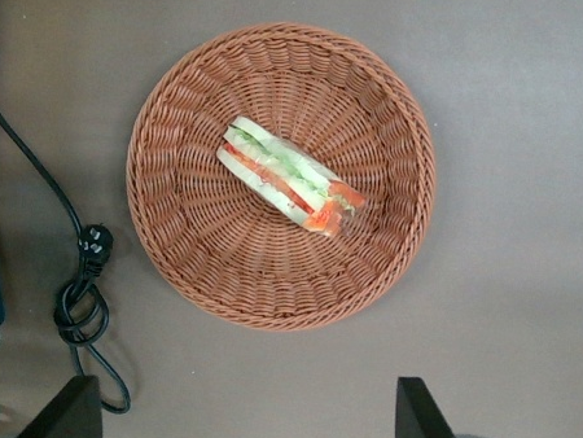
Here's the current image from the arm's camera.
Q: What depth would a depth sensor at the camera report for the surface at 486,13?
A: 49.2 cm
Q: How far back from the lens is the surface at 552,303?
A: 55.0 cm
Q: Estimate the camera's range to the surface at 343,430.
A: 59.2 cm
Q: the depth at the surface at 517,404?
A: 57.6 cm
